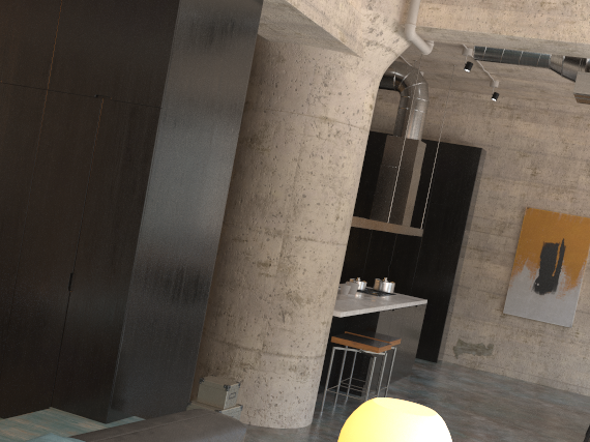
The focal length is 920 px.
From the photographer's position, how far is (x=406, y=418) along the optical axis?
11.4 feet

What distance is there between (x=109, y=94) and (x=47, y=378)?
160 centimetres

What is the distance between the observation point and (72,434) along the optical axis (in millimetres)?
4575

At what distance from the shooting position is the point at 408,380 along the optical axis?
35.7ft

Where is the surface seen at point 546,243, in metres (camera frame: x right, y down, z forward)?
(3.43, 0.32, 12.68)

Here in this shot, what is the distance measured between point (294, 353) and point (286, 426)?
2.02ft

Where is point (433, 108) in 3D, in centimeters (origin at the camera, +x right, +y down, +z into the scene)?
(197, -160, 1336)

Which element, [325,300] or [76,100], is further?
[325,300]

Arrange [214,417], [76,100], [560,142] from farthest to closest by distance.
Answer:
[560,142]
[76,100]
[214,417]

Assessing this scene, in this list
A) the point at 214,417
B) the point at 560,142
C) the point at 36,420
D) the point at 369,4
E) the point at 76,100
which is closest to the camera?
the point at 214,417

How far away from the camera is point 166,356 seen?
5.39m

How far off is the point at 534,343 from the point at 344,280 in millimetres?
2786

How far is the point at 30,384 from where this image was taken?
16.6ft

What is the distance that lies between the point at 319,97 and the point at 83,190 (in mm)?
2751

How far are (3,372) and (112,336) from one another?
29.7 inches

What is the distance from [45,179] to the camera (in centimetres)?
508

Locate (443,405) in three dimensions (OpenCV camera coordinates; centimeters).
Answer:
(158, 197, 973)

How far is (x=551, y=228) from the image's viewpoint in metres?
12.7

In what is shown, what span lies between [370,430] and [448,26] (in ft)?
14.4

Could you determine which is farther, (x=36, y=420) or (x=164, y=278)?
(x=164, y=278)

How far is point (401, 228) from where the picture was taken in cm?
1032

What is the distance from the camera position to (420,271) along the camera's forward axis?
1289 cm
